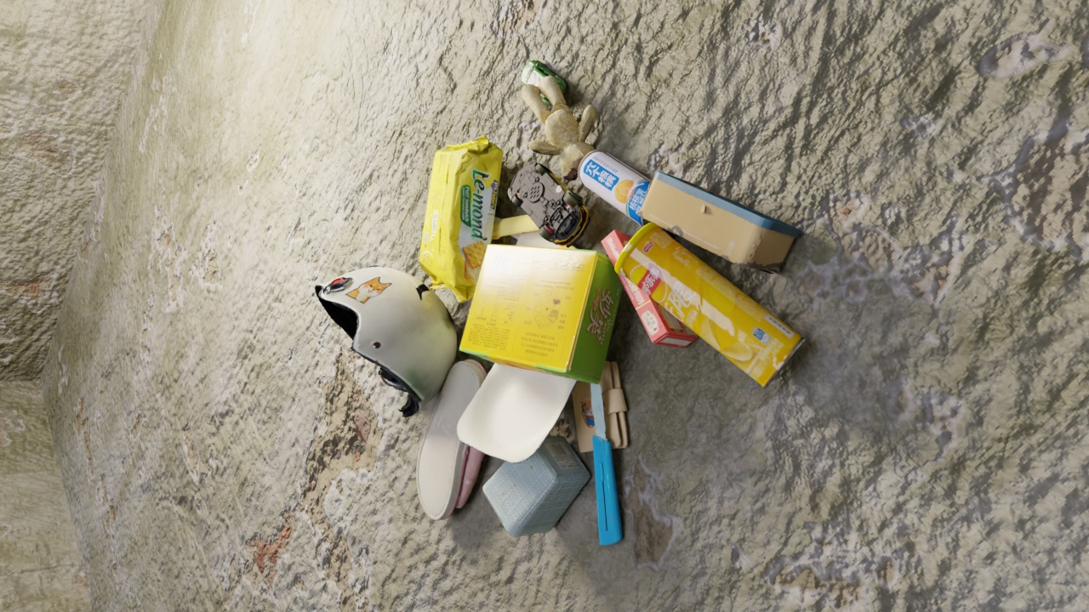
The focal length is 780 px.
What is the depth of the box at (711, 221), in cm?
88.3
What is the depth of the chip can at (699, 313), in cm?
86.0
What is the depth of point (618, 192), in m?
0.98
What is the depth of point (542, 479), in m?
1.02
